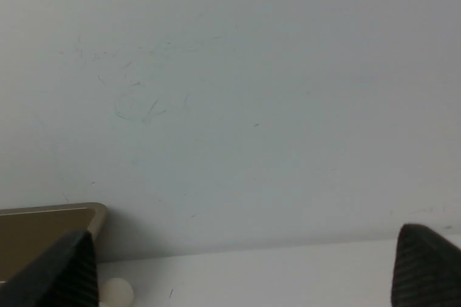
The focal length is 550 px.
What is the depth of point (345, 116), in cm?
63.8
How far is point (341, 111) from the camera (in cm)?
63.6
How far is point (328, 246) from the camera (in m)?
0.684
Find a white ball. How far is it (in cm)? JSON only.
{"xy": [115, 289], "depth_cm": 61.6}
